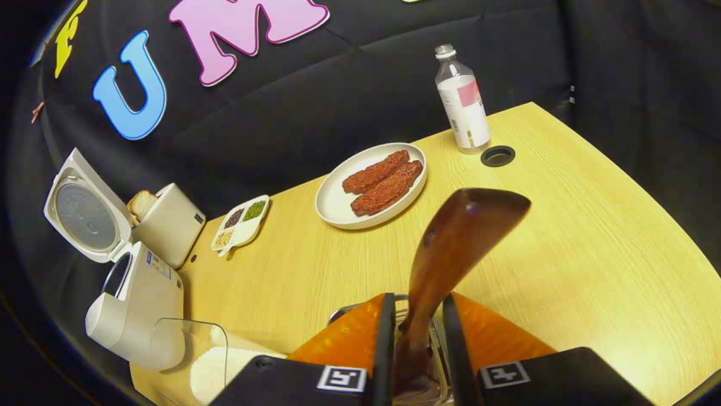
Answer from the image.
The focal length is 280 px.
Need depth of point (495, 167) from the camera. Roughly is fine.
approximately 35 centimeters

Could you work out the distance between the wooden spoon at pixel (454, 254) and point (392, 225)? Roughly is fine.
approximately 29 centimeters

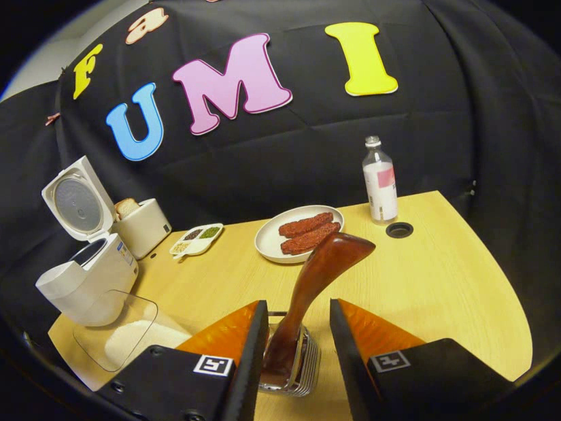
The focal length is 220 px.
Need depth of the wooden spoon at pixel (322, 265) from the camera. Roughly is fine.
approximately 13 centimeters

Could you work out the distance between point (164, 218) and the wooden spoon at pixel (322, 265)? Roughly is fine.
approximately 80 centimeters

